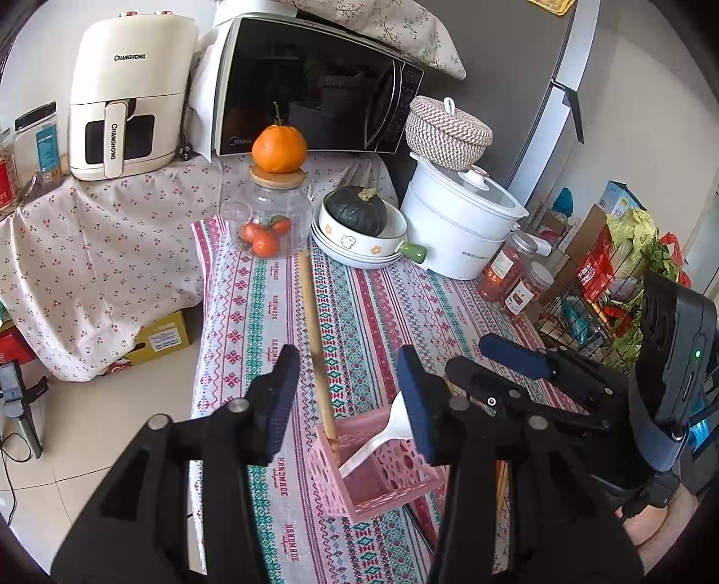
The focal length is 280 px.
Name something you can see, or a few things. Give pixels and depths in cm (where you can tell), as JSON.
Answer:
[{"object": "white plastic spoon", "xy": [378, 443], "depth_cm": 18.2}, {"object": "white pot", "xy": [456, 229], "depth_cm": 42.8}, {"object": "long wooden stick", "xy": [315, 342]}, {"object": "glass jar", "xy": [270, 216]}, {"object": "patterned tablecloth", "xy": [360, 315], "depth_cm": 38.5}, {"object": "wire rack", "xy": [584, 315]}]

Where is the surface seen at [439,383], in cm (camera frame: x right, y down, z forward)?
(3.3, 3.6, 9.0)

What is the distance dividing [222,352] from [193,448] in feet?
0.787

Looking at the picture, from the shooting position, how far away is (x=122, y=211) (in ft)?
1.140

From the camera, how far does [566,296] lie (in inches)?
21.22

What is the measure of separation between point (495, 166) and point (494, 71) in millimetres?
280

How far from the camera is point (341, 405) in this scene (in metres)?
0.283

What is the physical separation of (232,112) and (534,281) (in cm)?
57.7

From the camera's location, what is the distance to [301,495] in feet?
0.650

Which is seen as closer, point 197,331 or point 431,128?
point 431,128

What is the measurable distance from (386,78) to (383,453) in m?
0.636

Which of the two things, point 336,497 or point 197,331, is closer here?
point 336,497

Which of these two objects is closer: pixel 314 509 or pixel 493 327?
pixel 314 509

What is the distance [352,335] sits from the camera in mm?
356

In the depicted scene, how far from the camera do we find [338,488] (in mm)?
139

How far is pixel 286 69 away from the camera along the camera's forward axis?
33.9 centimetres

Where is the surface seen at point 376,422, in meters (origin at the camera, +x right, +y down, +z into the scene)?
(0.022, 0.106, 0.189)

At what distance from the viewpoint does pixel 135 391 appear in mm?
447
